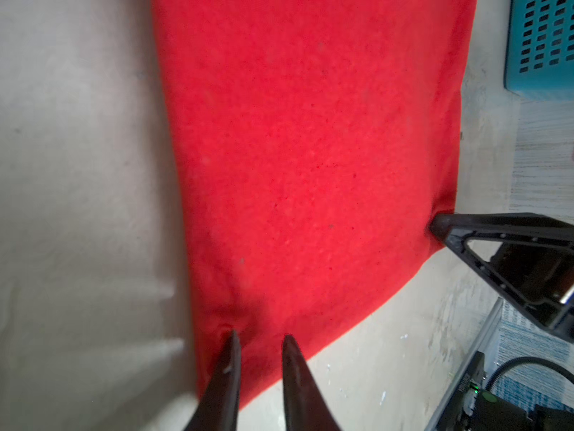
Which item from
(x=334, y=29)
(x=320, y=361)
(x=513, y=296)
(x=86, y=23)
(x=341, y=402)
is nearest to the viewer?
(x=86, y=23)

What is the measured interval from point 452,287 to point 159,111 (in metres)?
0.362

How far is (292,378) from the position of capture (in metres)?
0.074

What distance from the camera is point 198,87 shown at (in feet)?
0.227

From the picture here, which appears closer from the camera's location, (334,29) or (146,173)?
(146,173)

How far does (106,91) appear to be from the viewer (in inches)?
2.36

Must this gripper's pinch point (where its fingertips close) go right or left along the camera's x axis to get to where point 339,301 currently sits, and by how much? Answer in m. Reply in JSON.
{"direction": "right", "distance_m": 0.039}

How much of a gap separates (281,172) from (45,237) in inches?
2.92

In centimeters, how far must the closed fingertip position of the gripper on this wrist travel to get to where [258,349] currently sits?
1.1

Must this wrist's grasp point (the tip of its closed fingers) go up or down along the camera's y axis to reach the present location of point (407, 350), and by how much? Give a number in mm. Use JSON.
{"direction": "down", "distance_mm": 68}

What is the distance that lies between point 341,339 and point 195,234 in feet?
0.398

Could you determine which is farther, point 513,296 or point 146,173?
point 513,296

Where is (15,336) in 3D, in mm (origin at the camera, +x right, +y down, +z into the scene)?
(-69, 29, 55)

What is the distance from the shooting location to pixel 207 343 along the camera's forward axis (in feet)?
0.289

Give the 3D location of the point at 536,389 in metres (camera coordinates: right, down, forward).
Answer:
(0.534, 0.350, 0.599)

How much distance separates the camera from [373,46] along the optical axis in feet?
0.400

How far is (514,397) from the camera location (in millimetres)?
624

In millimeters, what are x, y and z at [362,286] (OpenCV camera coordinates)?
(44, 40, 154)

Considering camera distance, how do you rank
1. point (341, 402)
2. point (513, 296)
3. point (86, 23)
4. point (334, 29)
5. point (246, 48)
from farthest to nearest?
point (513, 296) → point (341, 402) → point (334, 29) → point (246, 48) → point (86, 23)

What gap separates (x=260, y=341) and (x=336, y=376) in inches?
3.26

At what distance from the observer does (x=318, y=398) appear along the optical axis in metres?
0.068

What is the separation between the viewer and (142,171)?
0.225 feet

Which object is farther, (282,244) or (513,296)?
(513,296)

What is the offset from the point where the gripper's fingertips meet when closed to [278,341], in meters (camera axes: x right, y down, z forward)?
(0.007, 0.006, 0.017)

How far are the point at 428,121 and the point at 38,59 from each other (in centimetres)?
21.1

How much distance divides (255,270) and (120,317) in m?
0.047

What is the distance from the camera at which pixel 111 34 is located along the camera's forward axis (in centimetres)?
5.9
